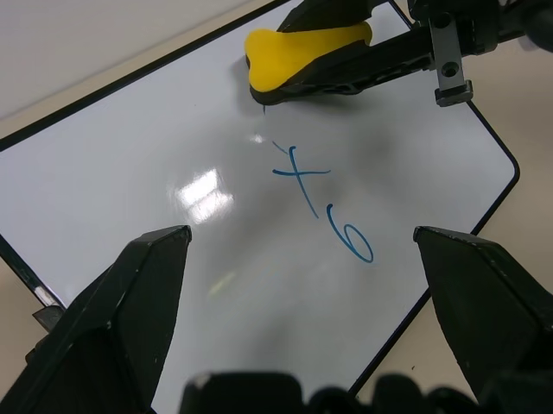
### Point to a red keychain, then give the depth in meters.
red keychain not visible

### Give a pixel on an eraser, and its distance along the optical axis in meters.
(302, 52), 0.180 m

### Give a pixel on any drawings, and its distance along the optical axis in meters.
(331, 222), 0.191 m

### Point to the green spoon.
not in view

